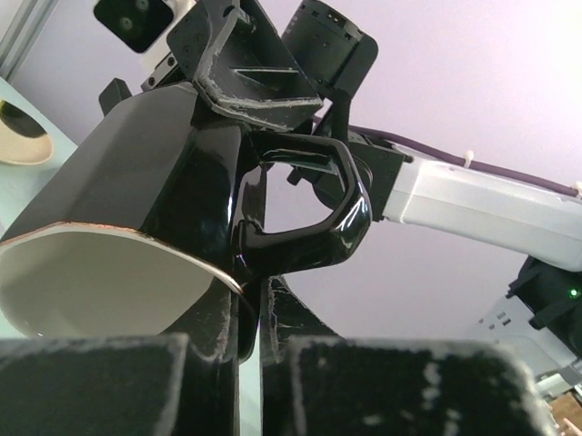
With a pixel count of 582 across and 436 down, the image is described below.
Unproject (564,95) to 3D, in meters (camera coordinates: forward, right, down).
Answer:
(0.602, 0.395, -0.178)

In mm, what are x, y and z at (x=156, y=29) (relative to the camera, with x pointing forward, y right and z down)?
(255, -91, -127)

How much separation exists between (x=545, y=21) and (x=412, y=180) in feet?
1.46

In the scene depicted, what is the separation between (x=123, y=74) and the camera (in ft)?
2.14

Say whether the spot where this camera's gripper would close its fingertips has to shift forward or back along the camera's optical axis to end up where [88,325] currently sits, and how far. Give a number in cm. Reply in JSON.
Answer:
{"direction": "back", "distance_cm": 1.9}

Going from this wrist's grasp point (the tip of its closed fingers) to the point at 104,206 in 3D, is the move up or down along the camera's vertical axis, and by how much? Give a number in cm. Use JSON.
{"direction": "up", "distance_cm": 2.1}

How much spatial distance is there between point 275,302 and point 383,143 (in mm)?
271

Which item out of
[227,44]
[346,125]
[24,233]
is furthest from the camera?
[346,125]

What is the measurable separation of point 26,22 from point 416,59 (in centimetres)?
64.1

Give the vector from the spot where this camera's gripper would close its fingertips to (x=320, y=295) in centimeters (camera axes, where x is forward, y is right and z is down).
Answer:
(60.9, 7.0, 13.1)

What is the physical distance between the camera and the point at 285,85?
0.637 feet

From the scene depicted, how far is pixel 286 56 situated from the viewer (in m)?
0.20

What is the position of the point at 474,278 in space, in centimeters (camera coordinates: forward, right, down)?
(72.1, 32.2, 10.7)

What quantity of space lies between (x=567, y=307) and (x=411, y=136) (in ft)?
1.19

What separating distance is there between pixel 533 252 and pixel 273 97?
27.0 centimetres

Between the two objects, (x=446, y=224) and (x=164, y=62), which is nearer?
(x=164, y=62)

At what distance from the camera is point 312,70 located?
0.923ft

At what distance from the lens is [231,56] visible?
17.3 cm

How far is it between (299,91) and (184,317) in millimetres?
143

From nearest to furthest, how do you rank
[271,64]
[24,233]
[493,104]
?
[24,233], [271,64], [493,104]

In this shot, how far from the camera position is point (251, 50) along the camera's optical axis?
198mm

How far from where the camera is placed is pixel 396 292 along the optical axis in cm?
74.3

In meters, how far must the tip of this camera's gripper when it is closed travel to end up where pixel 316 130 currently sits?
0.19

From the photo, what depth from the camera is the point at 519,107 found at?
0.61 m

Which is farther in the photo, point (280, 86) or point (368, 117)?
point (368, 117)

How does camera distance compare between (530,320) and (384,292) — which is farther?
(384,292)

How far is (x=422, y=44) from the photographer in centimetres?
59.9
